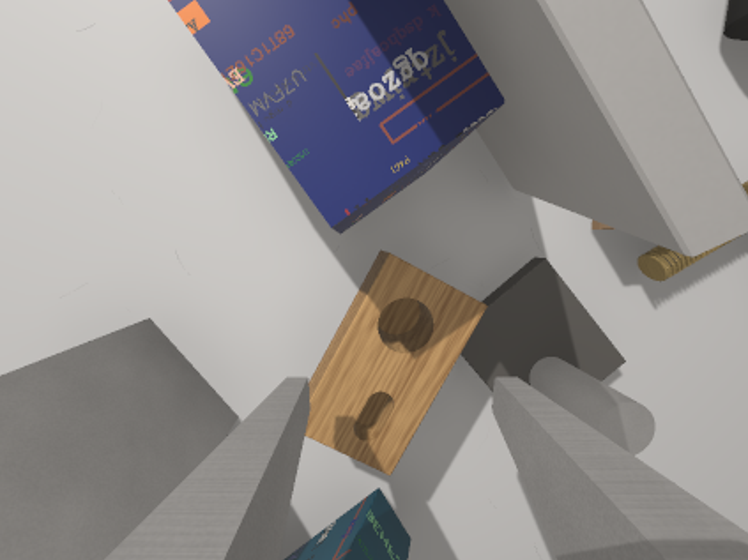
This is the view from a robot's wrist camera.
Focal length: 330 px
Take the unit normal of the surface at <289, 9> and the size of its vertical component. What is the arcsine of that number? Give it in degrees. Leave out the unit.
90
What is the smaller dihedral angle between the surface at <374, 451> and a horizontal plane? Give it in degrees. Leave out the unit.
0
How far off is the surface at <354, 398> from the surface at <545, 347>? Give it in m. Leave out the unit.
0.102
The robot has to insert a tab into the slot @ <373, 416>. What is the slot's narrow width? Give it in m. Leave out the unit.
0.011
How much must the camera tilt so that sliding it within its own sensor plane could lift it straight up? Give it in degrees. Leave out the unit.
82
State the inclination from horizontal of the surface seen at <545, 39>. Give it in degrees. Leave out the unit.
70
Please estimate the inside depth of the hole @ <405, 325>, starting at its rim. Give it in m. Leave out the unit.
0.027
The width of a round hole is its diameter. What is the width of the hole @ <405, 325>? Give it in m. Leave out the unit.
0.022
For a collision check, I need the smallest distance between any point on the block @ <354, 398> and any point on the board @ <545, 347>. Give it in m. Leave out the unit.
0.005
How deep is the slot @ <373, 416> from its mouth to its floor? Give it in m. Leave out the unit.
0.012
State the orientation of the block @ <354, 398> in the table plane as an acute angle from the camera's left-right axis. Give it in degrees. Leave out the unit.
62
